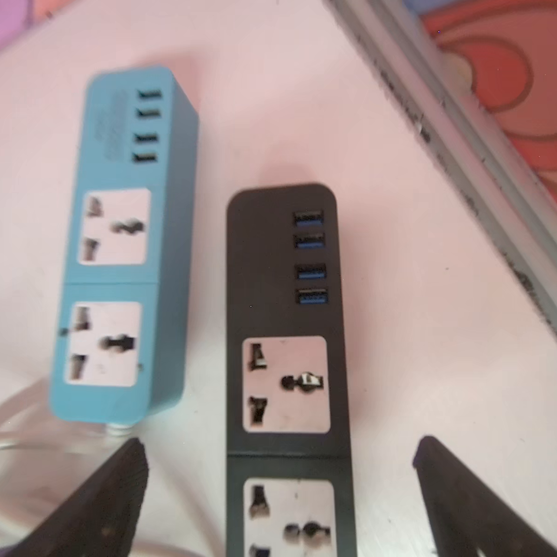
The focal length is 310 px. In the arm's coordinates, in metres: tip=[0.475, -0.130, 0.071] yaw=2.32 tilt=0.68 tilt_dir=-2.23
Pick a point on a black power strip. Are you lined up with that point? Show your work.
Black power strip: pixel (282, 269)
Going straight down, the gripper lands at: (290, 431)
Error right in the picture: about -0.004 m
Error up in the picture: about 0.062 m
Picture right, in the arm's axes = (cos(yaw), sin(yaw)) = (cos(2.32), sin(2.32)) = (-0.681, 0.732)
Picture up, in the arm's axes = (-sin(yaw), cos(yaw)) = (-0.732, -0.681)
Move = error right * picture right + error up * picture up = -0.004 * (-0.681, 0.732) + 0.062 * (-0.732, -0.681) = (-0.043, -0.045) m
New position = tip + move = (0.475, -0.130) + (-0.043, -0.045) = (0.432, -0.175) m
Distance to move = sqrt((-0.043)^2 + (-0.045)^2) = 0.062 m
Lined up (within 0.02 m)? 0.062 >= 0.02, so no
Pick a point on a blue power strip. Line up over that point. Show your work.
Blue power strip: pixel (124, 232)
Going straight down, the gripper lands at: (290, 431)
Error right in the picture: about -0.081 m
Error up in the picture: about 0.081 m
Picture right, in the arm's axes = (cos(yaw), sin(yaw)) = (cos(2.32), sin(2.32)) = (-0.681, 0.732)
Picture up, in the arm's axes = (-sin(yaw), cos(yaw)) = (-0.732, -0.681)
Move = error right * picture right + error up * picture up = -0.081 * (-0.681, 0.732) + 0.081 * (-0.732, -0.681) = (-0.004, -0.114) m
New position = tip + move = (0.475, -0.130) + (-0.004, -0.114) = (0.471, -0.244) m
Distance to move = sqrt((-0.004)^2 + (-0.114)^2) = 0.114 m
Lined up to begin with (within 0.02 m)? 0.114 >= 0.02, so no
